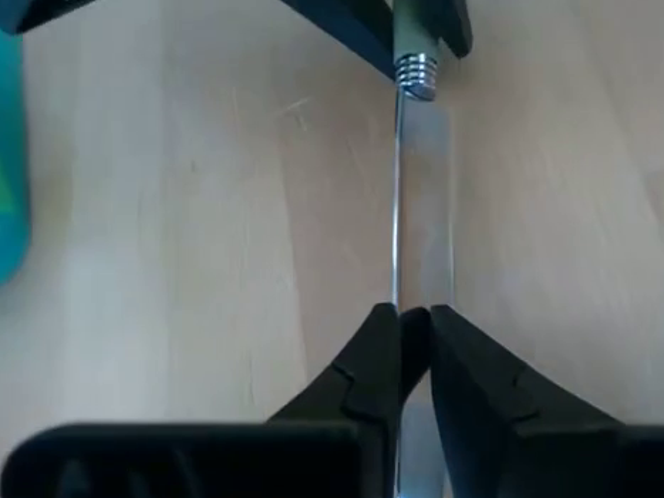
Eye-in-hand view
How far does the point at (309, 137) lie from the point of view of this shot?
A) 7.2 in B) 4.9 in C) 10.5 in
B
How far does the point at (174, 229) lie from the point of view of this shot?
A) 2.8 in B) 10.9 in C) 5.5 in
C
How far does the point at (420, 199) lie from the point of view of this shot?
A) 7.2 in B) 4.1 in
B
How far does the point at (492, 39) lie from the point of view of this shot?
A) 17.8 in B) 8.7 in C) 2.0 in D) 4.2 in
D
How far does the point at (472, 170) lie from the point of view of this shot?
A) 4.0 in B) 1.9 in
A
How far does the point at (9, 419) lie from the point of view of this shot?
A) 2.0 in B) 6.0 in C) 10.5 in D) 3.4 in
B
